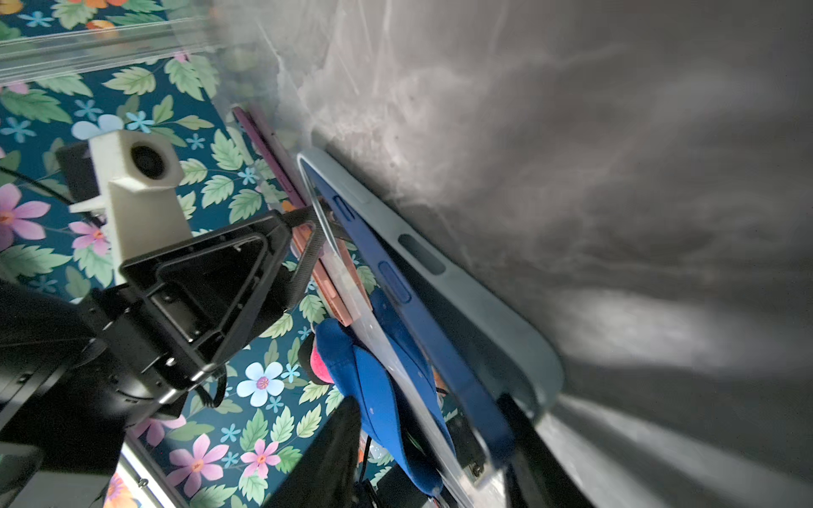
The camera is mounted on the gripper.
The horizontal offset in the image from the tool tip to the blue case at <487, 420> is 0.015 metres to the right.
